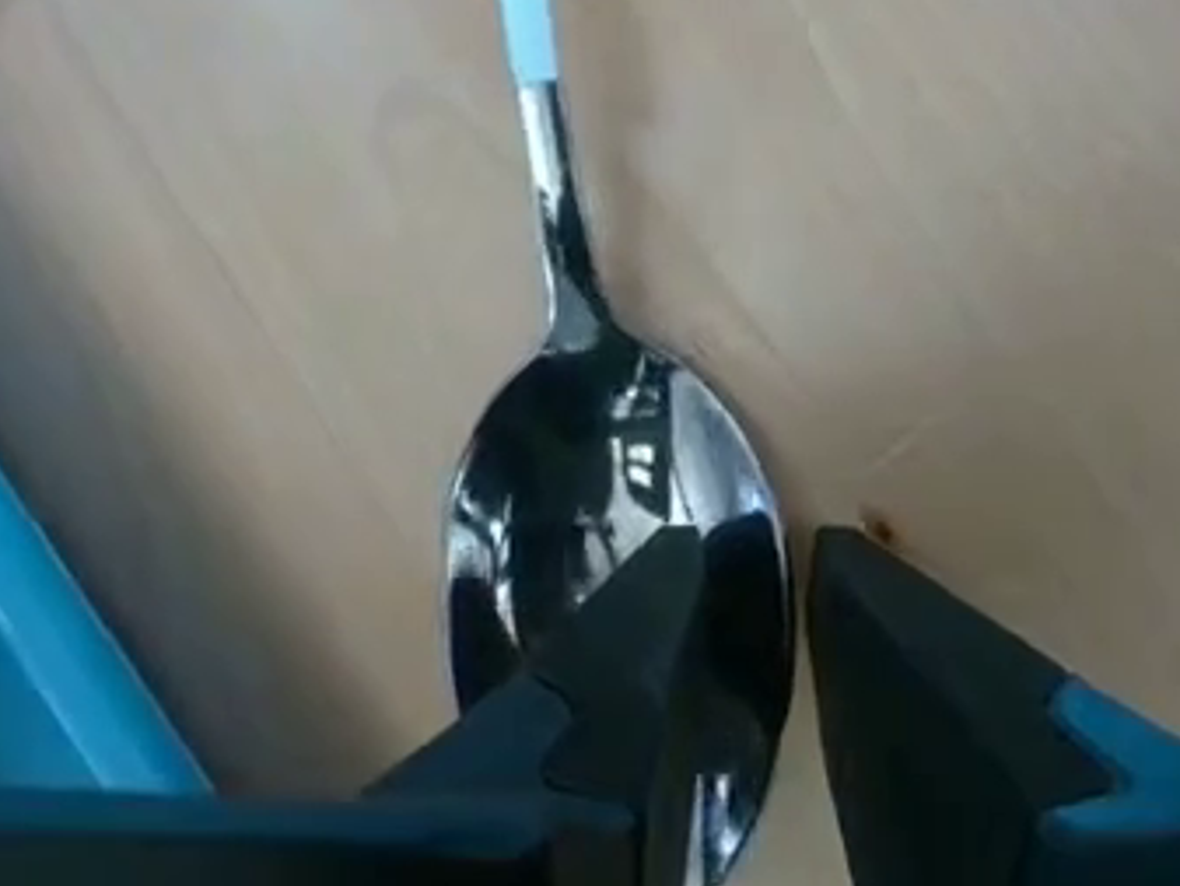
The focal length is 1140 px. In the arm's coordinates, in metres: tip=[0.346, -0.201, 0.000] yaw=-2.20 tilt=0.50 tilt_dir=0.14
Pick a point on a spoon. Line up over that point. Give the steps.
Spoon: pixel (590, 495)
Where the gripper would land: (755, 580)
Error right in the image ~ -0.014 m
Error up in the image ~ 0.008 m
Image right, in the arm's axes = (cos(yaw), sin(yaw)) = (cos(-2.20), sin(-2.20)) = (-0.589, -0.808)
Image up, in the arm's axes = (-sin(yaw), cos(yaw)) = (0.808, -0.589)
Move = error right * image right + error up * image up = -0.014 * (-0.589, -0.808) + 0.008 * (0.808, -0.589) = (0.015, 0.007) m
New position = tip + move = (0.346, -0.201) + (0.015, 0.007) = (0.361, -0.194) m
Length of the move = sqrt(0.015**2 + 0.007**2) = 0.017 m
Lined up already (within 0.02 m)? 0.017 < 0.02, so yes
